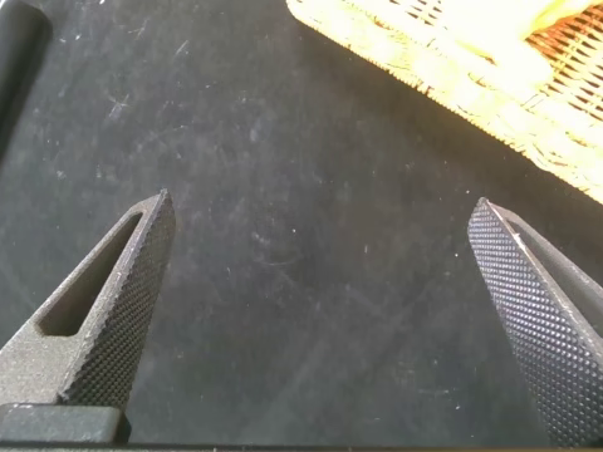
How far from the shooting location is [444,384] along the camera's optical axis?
0.250 metres

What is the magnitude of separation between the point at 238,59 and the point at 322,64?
6.5 centimetres

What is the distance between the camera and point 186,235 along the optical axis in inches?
11.87

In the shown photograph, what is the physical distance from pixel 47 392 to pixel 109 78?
12.61 inches

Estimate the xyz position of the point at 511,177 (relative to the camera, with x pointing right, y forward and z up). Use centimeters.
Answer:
(12.9, 25.2, 3.0)

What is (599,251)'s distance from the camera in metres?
0.237

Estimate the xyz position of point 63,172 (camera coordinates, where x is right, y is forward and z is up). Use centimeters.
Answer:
(-19.8, 33.3, 4.4)

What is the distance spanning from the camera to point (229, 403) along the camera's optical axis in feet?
0.924

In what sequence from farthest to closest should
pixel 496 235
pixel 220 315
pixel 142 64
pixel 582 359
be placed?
pixel 142 64
pixel 220 315
pixel 496 235
pixel 582 359

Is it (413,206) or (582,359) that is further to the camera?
(413,206)

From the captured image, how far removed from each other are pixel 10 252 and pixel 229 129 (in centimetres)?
22.0

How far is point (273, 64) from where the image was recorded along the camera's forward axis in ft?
0.976

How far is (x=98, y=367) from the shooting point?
8.4 cm

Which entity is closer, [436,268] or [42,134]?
[436,268]

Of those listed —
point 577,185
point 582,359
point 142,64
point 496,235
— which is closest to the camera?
point 582,359

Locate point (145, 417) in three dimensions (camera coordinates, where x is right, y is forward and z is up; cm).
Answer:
(-11.6, 29.6, -14.2)

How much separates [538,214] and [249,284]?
0.621ft

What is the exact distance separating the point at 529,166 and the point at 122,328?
0.806ft

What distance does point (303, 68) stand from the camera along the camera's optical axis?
292 mm

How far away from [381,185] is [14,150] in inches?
12.45

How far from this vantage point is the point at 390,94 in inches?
10.84

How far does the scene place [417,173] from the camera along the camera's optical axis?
0.266 m

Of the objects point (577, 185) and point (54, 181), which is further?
point (54, 181)
